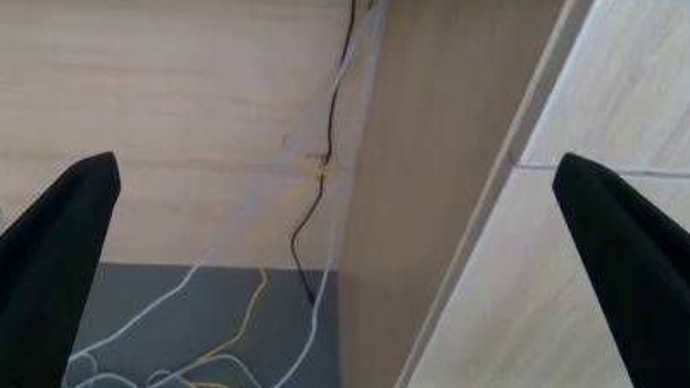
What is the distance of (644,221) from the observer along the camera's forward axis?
11.4 cm

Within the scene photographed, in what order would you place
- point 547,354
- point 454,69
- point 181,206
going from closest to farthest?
point 454,69 < point 547,354 < point 181,206

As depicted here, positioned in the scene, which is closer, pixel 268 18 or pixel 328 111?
pixel 268 18

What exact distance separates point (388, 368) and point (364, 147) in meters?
0.342

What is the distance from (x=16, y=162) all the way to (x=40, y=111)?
0.436ft

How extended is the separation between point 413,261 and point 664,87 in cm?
29.7

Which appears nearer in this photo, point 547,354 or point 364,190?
point 547,354

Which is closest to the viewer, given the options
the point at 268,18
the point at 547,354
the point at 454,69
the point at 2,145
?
the point at 454,69

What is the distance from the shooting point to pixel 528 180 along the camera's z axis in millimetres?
406

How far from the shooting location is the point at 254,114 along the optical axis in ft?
2.798

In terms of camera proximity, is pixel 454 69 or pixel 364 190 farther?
pixel 364 190

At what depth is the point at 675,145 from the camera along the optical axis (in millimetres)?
392

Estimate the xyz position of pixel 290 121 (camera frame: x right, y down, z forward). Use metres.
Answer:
(-0.085, -0.110, 0.867)

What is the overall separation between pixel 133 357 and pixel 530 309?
0.753 metres

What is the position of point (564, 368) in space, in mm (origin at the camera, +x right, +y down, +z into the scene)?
(230, 184, 610)

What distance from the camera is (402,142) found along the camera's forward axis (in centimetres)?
65.3

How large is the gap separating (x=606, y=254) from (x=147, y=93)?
0.787m

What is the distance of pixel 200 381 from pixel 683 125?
0.866m

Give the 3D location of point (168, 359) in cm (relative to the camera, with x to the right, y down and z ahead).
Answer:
(-32.5, 30.5, 100.5)

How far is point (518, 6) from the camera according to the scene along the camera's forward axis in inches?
14.97

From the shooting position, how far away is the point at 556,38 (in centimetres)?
34.2

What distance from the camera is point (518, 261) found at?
47.2cm

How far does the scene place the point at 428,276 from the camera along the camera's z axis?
54.2 cm
